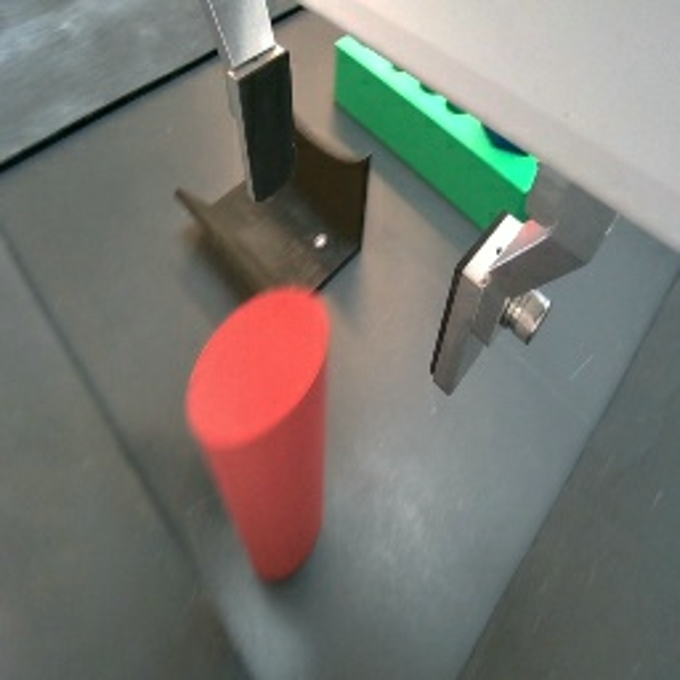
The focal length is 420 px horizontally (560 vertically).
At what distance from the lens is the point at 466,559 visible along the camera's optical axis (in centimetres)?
25.7

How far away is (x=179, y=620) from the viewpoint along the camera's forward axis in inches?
8.49

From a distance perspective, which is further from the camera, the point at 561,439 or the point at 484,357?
the point at 484,357

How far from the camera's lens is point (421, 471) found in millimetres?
281

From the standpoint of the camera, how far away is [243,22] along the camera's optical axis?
0.120 m

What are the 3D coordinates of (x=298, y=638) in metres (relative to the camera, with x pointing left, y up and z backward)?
(0.019, -0.129, -0.236)

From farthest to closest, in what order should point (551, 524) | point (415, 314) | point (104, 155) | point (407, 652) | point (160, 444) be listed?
point (104, 155) → point (415, 314) → point (160, 444) → point (551, 524) → point (407, 652)

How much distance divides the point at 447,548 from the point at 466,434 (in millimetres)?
63

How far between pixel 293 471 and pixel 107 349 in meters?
0.226

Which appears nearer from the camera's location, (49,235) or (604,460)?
(604,460)

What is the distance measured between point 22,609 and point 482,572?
24.0 centimetres

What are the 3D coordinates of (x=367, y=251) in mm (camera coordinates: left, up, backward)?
(-31, 59, -367)

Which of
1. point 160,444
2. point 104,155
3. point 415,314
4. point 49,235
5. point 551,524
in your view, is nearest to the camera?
point 551,524

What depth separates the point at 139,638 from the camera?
0.198m

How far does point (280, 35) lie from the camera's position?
524 mm

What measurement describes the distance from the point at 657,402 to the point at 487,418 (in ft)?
0.357

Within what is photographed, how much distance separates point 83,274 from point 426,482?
302mm

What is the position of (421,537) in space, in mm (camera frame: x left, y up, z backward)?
(-56, -94, -262)

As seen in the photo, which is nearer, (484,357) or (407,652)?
(407,652)

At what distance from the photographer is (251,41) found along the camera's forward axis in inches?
4.83

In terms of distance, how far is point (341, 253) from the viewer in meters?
0.355

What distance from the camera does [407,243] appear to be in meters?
0.373

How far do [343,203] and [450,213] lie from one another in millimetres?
112
